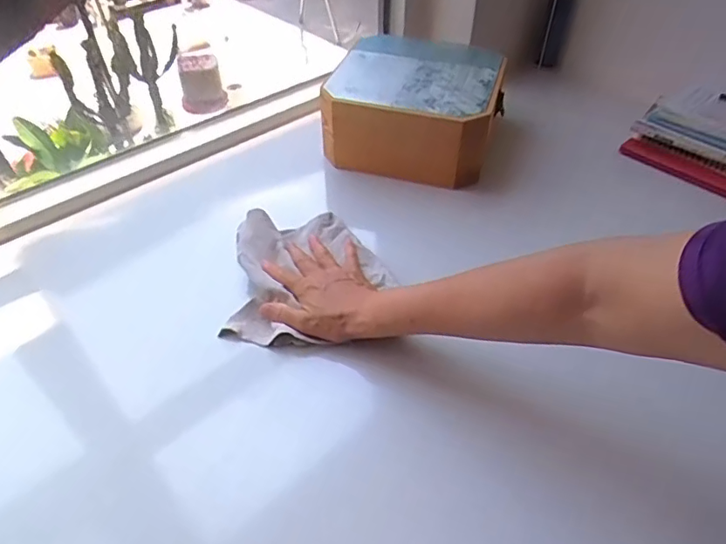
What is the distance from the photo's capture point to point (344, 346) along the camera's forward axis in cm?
54.6

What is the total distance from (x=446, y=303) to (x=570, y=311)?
108 mm

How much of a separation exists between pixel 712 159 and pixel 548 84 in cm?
42.9

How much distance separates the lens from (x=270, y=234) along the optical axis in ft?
2.12

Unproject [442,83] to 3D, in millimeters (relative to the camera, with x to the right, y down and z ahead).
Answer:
(113, -268, 750)

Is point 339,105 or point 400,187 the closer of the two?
point 339,105

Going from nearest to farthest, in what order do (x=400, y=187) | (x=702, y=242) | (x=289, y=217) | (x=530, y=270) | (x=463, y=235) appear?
(x=702, y=242)
(x=530, y=270)
(x=400, y=187)
(x=463, y=235)
(x=289, y=217)

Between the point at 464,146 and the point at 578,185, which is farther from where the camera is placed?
the point at 578,185

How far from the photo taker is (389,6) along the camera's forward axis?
37.03 inches

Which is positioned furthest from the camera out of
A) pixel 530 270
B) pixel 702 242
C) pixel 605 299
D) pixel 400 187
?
pixel 400 187

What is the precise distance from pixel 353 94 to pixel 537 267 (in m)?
0.43

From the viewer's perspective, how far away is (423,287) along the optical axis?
484 millimetres

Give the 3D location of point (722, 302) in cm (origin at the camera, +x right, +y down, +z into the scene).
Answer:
(19.0, 1.6, 27.9)

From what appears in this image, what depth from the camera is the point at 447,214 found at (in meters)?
0.85

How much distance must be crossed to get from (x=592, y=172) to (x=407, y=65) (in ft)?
1.25

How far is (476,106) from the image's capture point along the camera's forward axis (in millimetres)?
705

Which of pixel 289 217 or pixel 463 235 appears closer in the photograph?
pixel 463 235

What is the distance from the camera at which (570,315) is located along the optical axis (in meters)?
0.40

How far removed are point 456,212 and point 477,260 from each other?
0.18 meters

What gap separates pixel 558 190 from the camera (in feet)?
3.03

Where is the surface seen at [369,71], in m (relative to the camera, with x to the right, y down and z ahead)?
(0.010, -0.293, 0.768)

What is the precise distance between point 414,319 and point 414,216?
0.40m

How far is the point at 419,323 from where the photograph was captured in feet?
1.60
